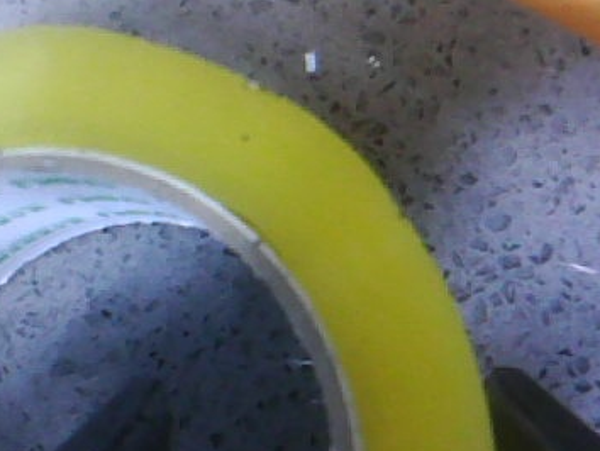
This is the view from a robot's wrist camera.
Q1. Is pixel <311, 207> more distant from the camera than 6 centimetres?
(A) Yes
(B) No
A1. (A) Yes

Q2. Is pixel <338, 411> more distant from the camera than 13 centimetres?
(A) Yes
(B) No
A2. (B) No

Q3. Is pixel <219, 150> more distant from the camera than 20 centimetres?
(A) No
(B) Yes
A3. (A) No

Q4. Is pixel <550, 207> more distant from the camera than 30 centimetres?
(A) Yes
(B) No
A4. (B) No

